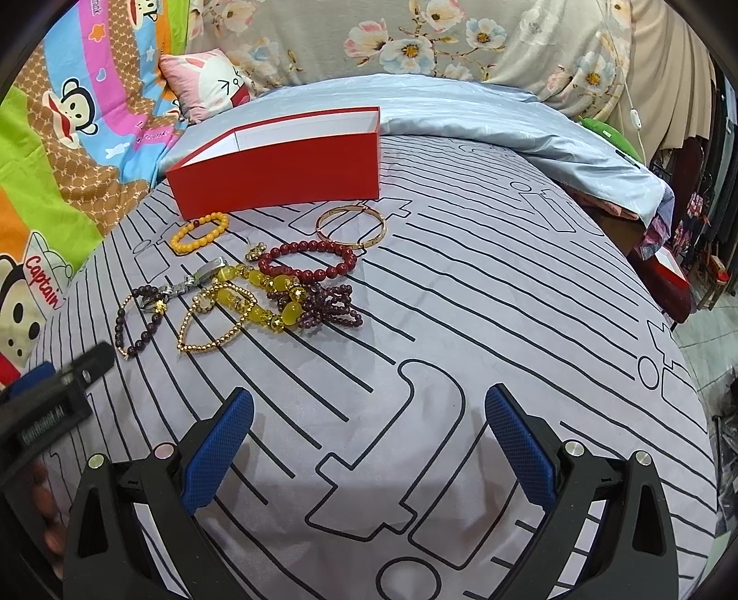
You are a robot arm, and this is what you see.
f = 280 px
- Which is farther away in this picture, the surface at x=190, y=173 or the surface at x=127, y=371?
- the surface at x=190, y=173
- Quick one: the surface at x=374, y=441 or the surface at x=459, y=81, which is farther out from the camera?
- the surface at x=459, y=81
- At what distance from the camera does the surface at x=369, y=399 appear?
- 13.2 cm
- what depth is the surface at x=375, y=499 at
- 10.0 cm
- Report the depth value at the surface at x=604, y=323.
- 14.8 cm
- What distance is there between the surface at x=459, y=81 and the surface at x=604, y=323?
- 119.9 cm
